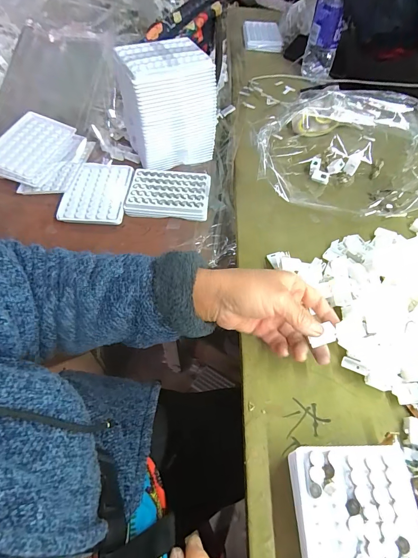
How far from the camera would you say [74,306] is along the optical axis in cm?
31.8

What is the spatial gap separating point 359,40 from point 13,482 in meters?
0.78

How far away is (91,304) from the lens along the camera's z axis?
0.31m

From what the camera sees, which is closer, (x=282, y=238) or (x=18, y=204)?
(x=282, y=238)

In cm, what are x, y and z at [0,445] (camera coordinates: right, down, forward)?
(-12.9, 10.4, 20.8)

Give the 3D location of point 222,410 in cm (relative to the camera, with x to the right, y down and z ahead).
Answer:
(2.3, 20.7, 49.1)

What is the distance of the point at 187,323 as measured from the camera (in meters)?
0.29

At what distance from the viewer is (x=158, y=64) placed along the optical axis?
0.44 meters

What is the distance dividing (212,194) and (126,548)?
456 mm

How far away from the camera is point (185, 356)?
42.12 inches

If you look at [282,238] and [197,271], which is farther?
[282,238]

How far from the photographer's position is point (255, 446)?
0.29 metres

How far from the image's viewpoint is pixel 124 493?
324 mm

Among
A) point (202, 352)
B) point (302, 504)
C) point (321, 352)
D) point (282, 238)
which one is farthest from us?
point (202, 352)

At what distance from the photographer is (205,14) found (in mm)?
535

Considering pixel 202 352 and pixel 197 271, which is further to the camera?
pixel 202 352

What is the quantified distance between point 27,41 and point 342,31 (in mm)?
628

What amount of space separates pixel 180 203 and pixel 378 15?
19.19 inches

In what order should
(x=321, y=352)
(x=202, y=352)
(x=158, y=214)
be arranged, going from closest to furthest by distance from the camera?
(x=321, y=352)
(x=158, y=214)
(x=202, y=352)

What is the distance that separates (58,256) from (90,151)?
313mm

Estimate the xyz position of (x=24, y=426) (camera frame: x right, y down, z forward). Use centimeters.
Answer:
(-12.3, 10.0, 22.4)

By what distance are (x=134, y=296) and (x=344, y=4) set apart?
0.69 meters

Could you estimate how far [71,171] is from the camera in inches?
21.18
